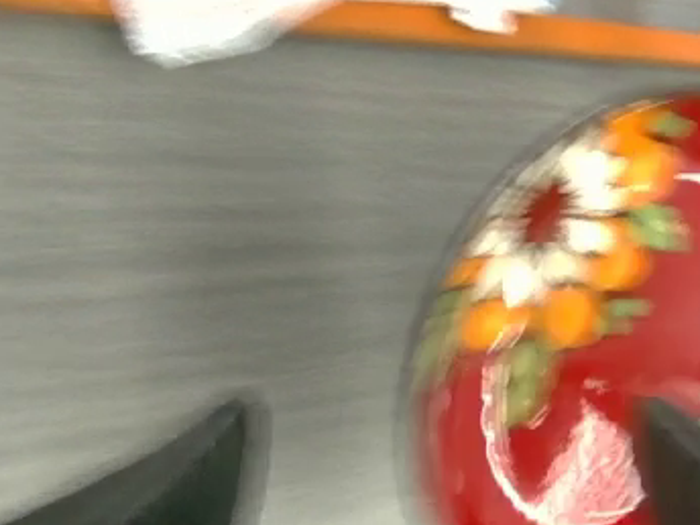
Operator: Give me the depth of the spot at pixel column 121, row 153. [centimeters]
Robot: 33.6
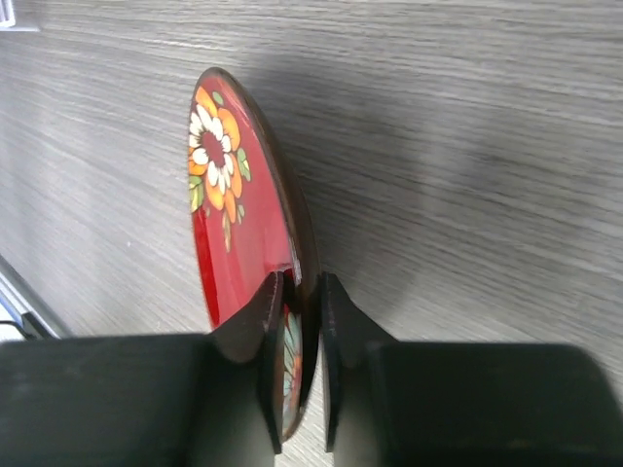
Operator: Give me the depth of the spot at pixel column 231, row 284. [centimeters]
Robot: 20.6
